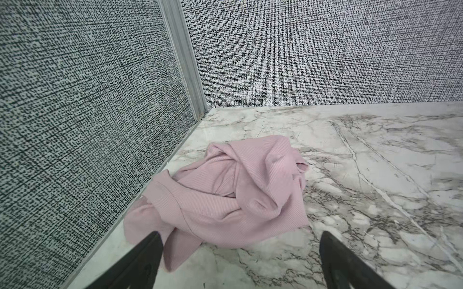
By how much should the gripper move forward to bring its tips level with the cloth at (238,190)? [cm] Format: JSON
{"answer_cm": 9.9}

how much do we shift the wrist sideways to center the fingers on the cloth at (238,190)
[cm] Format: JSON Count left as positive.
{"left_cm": -0.4}

